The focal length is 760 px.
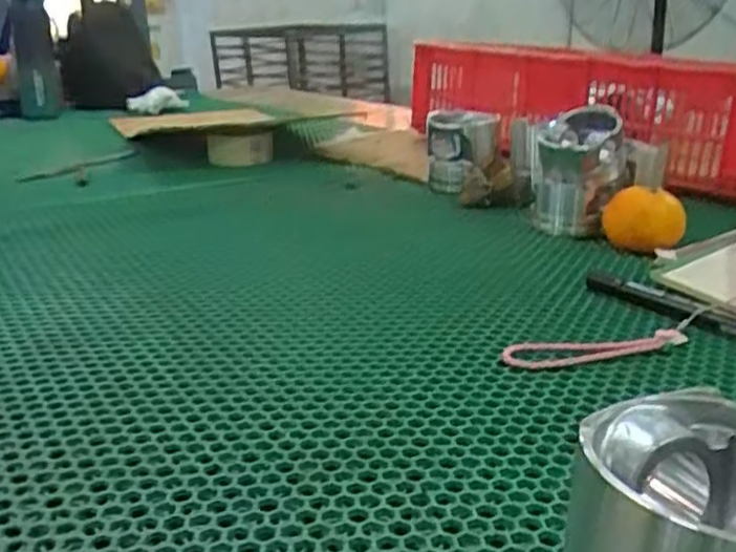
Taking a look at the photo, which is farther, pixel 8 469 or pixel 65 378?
pixel 65 378

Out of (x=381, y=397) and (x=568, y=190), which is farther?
(x=568, y=190)

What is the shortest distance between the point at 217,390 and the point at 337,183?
0.61 meters

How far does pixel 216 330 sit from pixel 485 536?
0.28 m

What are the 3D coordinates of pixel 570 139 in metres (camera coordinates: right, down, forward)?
(0.209, -0.141, 0.788)

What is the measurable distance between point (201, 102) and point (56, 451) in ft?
4.38

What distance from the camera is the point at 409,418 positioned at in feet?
1.43

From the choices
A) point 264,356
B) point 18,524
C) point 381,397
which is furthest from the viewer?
point 264,356

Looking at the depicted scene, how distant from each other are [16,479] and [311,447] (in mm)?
148

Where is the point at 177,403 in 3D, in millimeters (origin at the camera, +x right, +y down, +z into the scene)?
(-113, 76, 453)

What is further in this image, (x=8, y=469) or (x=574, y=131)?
(x=574, y=131)

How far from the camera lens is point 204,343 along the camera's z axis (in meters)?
0.53

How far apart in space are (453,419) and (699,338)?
214 mm

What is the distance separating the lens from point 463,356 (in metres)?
0.51

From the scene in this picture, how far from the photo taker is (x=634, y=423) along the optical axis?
271mm

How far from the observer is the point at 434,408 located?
0.45 m

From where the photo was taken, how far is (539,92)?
1074 mm

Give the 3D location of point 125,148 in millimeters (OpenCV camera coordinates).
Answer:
(-388, -204, 1220)

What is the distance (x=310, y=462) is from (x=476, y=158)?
596 mm

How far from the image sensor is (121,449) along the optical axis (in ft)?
1.32

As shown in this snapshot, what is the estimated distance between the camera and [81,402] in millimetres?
455

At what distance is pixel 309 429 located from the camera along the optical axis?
42.3cm

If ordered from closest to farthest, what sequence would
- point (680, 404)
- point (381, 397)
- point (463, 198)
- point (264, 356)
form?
point (680, 404)
point (381, 397)
point (264, 356)
point (463, 198)
